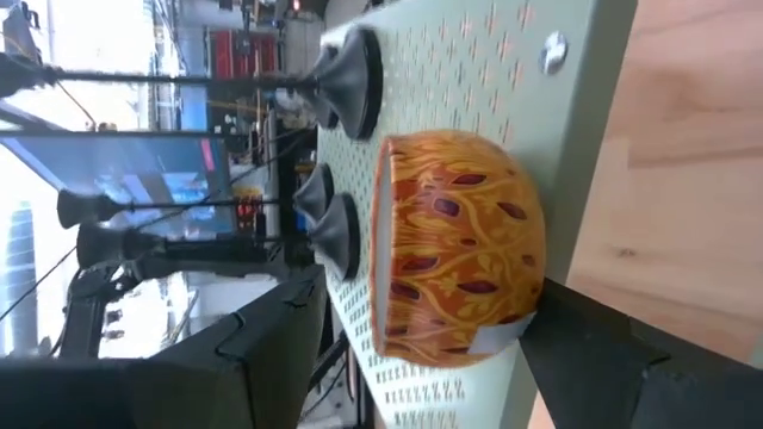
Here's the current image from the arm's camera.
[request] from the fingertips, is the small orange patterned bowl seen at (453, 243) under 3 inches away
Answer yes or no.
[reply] yes
